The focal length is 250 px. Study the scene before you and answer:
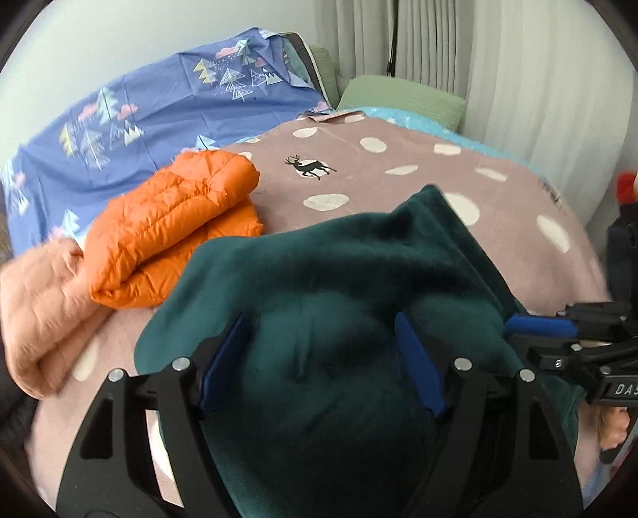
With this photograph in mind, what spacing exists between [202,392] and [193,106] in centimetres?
95.1

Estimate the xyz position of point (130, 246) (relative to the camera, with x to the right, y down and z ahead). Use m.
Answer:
(-0.170, -0.007, 0.174)

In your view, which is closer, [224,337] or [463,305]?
[224,337]

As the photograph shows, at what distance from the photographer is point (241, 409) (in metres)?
0.08

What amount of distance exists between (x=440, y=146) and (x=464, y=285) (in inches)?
21.68

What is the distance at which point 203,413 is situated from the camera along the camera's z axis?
0.182 ft

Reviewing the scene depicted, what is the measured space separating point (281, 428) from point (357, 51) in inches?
55.57

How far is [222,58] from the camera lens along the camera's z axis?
2.200 feet

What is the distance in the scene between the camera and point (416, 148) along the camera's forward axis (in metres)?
0.54

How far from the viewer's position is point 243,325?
0.10 meters

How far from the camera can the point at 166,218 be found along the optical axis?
0.20m

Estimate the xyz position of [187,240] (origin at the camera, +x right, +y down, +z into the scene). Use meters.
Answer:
(-0.135, -0.014, 0.226)

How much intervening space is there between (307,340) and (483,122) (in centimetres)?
105.9

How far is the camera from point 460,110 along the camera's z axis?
65.1 centimetres

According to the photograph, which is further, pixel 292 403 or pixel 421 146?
pixel 421 146

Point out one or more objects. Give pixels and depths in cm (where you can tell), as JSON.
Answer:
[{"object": "blue tree-print sheet", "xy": [159, 119], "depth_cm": 63.6}, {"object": "dark green fleece garment", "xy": [339, 259], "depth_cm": 12.2}, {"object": "folded orange puffer jacket", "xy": [172, 222], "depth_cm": 20.3}, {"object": "green pillow", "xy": [398, 99], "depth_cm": 76.4}, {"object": "pale pink quilted garment", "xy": [40, 302]}, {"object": "pink dotted blanket", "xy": [398, 179], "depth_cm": 39.2}]

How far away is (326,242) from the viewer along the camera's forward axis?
0.423 feet

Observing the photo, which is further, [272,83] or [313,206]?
[272,83]
